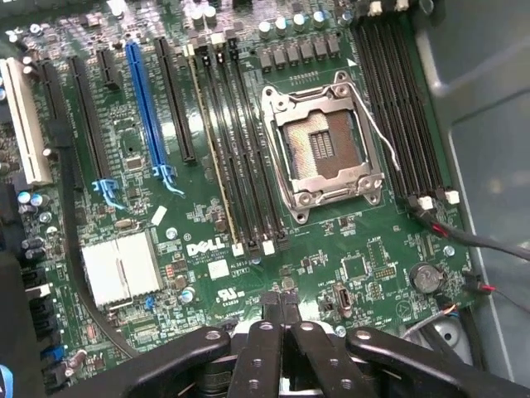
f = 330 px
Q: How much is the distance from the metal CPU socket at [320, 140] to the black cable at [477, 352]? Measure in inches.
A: Approx. 8.3 inches.
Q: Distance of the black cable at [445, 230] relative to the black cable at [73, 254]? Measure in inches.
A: Approx. 9.9 inches.
